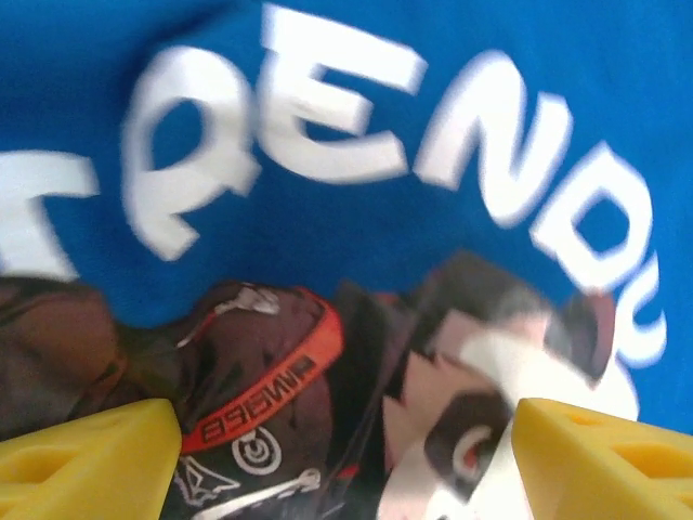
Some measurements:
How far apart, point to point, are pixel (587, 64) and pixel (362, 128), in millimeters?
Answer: I get 68 mm.
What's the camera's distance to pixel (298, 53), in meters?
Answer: 0.088 m from the camera.
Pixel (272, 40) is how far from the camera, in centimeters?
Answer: Roughly 8.6 cm from the viewpoint.
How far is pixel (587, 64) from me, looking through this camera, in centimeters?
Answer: Around 11.3 cm.
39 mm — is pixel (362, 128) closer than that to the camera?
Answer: no
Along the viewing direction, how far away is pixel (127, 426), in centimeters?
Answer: I'd estimate 7.5 cm.
